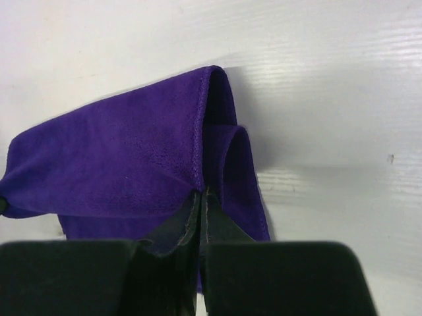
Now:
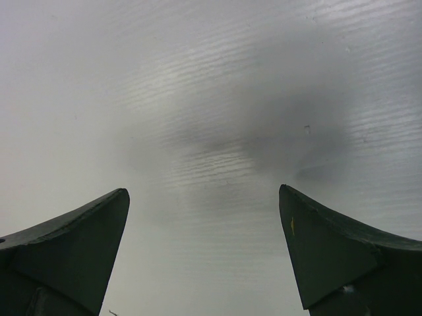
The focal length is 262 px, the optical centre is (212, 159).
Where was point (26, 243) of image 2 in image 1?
on the gripper
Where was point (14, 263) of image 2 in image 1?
on the gripper
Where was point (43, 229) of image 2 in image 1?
on the gripper
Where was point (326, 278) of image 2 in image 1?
on the gripper
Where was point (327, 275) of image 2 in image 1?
on the gripper
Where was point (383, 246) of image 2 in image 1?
on the gripper
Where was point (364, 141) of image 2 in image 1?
out of view
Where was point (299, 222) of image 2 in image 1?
on the gripper
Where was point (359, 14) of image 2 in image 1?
out of view
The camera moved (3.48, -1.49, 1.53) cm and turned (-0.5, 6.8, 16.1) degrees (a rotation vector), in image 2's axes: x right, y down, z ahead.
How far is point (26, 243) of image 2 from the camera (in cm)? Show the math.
Match in image 1: it moves with the camera, so can't triangulate
Depth by eye ≈ 7.1 cm
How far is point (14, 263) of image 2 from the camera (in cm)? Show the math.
Match in image 1: it moves with the camera, so can't triangulate
Depth by eye ≈ 6.4 cm
